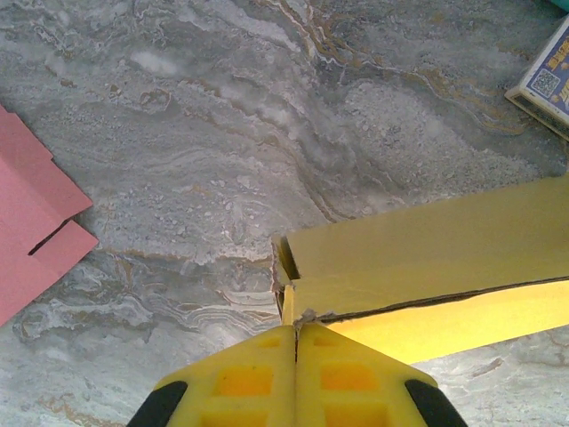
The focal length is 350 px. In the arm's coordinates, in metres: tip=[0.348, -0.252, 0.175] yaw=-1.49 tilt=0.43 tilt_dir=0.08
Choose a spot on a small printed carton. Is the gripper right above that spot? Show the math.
Small printed carton: pixel (547, 76)
Going straight down, the gripper lands at: (293, 260)
Error right in the picture ~ 0.162 m
Error up in the picture ~ 0.120 m
Picture right, in the arm's axes = (cos(yaw), sin(yaw)) = (cos(-1.49), sin(-1.49)) = (0.081, -0.997)
Picture up, in the arm's axes = (-sin(yaw), cos(yaw)) = (0.997, 0.081)
Move = error right * picture right + error up * picture up = 0.162 * (0.081, -0.997) + 0.120 * (0.997, 0.081) = (0.133, -0.152) m
Target = tip + move = (0.348, -0.252) + (0.133, -0.152) = (0.481, -0.404) m
Length of the move = sqrt(0.133**2 + (-0.152)**2) = 0.202 m
Lined up (within 0.02 m)? 0.202 >= 0.02, so no
